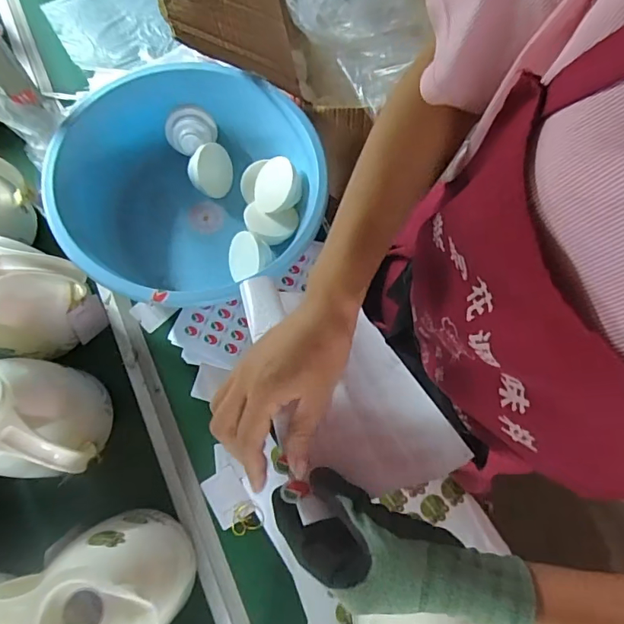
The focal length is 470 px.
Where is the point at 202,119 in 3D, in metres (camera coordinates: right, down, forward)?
(-0.174, -0.305, 0.750)

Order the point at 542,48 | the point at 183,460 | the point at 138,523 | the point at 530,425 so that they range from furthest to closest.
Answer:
the point at 183,460
the point at 138,523
the point at 530,425
the point at 542,48

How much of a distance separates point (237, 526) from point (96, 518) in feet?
1.43

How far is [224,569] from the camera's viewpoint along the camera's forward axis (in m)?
0.64

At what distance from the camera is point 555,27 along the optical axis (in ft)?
0.85

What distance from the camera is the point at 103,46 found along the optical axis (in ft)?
2.92

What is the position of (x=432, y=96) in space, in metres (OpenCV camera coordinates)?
(0.089, -0.160, 0.350)

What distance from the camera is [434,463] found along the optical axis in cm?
39.2

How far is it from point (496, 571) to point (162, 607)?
39.6cm

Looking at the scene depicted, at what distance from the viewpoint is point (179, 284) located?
740 millimetres

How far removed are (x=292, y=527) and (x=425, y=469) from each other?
4.64 inches

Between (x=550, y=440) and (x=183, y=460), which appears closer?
(x=550, y=440)

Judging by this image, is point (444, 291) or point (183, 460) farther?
point (183, 460)

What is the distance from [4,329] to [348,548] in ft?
1.62

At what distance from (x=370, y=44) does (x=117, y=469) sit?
93.8 cm

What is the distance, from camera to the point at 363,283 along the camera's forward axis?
357 mm

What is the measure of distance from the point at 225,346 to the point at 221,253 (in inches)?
6.23

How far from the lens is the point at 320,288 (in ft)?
1.14

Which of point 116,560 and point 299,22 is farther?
point 299,22

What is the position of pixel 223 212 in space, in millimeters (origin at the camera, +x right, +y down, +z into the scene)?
(-145, -162, 770)

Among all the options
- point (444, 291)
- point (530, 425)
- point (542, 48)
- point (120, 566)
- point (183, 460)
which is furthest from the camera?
point (183, 460)

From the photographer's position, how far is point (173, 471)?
65.9cm

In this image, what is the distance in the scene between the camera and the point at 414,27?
81.8 centimetres
